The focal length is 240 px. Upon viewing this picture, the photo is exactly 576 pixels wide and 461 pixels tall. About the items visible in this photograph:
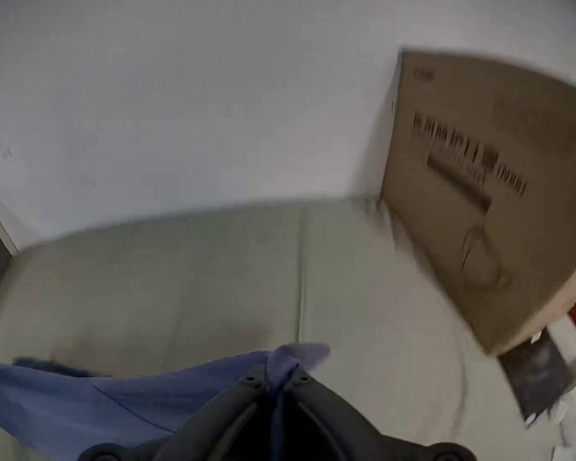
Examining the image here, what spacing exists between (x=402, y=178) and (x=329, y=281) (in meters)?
0.40

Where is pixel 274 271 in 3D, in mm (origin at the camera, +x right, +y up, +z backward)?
(-27, -82, -475)

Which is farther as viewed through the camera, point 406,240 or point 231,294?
point 406,240

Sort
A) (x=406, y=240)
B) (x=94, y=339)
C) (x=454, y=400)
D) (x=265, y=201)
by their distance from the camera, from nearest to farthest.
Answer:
(x=454, y=400), (x=94, y=339), (x=406, y=240), (x=265, y=201)

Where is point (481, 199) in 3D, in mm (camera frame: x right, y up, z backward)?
(367, 74, -363)

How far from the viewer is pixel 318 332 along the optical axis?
0.36 metres

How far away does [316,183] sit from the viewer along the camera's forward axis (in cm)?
71.8

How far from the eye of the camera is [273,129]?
1.978 ft

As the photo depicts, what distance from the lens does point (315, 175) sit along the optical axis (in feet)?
2.30

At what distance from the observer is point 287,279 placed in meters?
0.46

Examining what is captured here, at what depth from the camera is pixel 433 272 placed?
48.6 cm

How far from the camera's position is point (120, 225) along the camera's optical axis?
0.62 metres

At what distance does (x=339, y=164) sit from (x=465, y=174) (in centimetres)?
36.8

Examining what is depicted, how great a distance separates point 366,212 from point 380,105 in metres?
0.31

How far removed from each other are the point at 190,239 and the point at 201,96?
0.36 m

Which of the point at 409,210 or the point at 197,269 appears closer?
the point at 197,269

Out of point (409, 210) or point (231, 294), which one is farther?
point (409, 210)

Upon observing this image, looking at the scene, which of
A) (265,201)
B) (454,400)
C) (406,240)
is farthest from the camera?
(265,201)

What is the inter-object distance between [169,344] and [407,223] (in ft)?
2.11

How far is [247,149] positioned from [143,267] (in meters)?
0.40

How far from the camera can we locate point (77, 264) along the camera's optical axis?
0.48 m

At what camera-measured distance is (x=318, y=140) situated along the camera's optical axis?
0.64 m

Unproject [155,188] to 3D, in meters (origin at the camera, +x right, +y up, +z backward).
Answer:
(-0.385, 0.134, -0.632)
